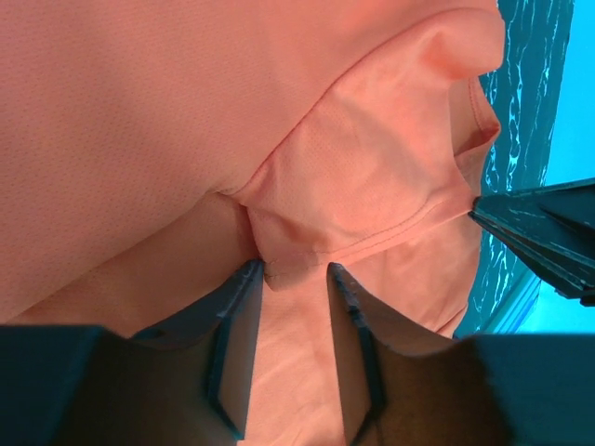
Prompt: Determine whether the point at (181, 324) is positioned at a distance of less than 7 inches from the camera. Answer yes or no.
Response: Yes.

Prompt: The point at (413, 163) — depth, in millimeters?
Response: 185 millimeters.

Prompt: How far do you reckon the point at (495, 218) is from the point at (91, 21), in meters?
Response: 0.211 meters.

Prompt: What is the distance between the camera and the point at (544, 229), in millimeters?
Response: 206 millimeters.

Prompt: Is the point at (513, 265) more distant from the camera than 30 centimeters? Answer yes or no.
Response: Yes.

